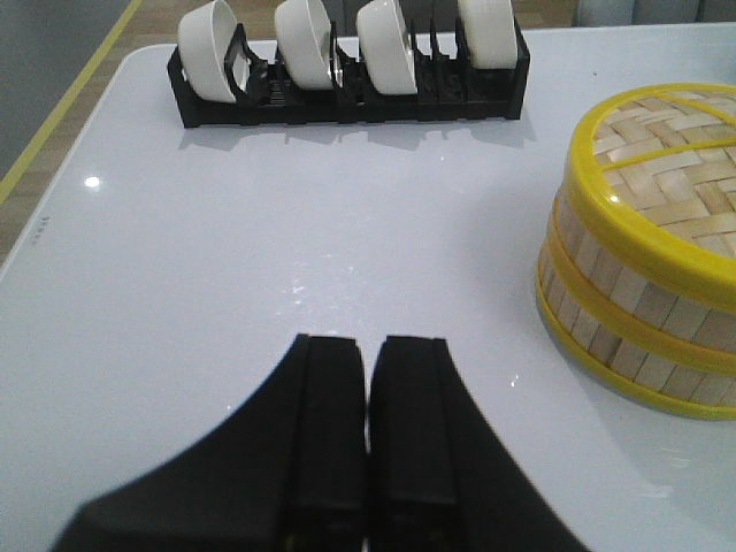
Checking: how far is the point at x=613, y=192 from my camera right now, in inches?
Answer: I'd say 14.1 in.
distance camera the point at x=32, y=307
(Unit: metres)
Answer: 0.492 m from the camera.
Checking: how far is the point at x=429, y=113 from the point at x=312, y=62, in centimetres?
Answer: Roughly 14.6 cm.
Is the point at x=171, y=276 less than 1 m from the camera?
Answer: yes
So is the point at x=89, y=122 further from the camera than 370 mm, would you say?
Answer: yes
